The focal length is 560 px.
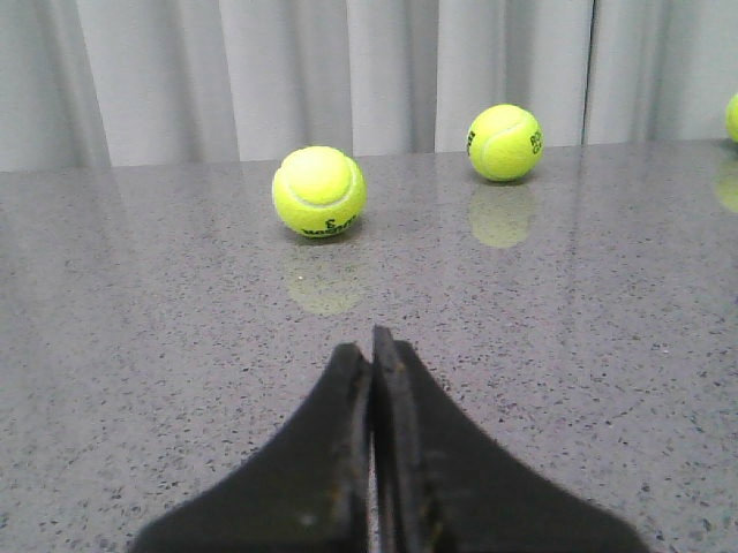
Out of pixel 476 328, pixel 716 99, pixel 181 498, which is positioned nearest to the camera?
pixel 181 498

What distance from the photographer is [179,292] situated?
13.94 inches

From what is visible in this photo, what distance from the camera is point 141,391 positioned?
0.863ft

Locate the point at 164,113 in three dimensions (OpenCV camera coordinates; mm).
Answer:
(-234, -156, 646)

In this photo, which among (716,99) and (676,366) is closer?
(676,366)

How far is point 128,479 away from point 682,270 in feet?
1.012

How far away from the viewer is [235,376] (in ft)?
0.882

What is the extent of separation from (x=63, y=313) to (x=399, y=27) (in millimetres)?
430

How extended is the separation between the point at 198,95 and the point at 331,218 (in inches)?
13.52

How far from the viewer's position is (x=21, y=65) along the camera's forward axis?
0.628 metres

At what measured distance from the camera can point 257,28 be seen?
1.965 feet

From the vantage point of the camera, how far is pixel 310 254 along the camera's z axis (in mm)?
393

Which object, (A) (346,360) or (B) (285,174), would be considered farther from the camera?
(B) (285,174)

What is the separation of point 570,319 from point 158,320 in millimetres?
226

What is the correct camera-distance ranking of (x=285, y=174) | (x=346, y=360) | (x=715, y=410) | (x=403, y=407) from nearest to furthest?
(x=403, y=407)
(x=346, y=360)
(x=715, y=410)
(x=285, y=174)

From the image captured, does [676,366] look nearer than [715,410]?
No

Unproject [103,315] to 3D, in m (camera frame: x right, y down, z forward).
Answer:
(-0.157, 0.038, 0.334)

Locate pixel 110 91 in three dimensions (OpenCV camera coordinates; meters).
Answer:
(-0.285, -0.175, 0.626)

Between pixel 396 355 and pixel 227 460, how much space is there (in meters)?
0.140

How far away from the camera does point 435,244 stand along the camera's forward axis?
394mm

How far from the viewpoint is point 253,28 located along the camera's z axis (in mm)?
598

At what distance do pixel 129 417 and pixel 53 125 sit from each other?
53.7 centimetres

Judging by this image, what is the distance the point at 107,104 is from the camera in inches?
24.85
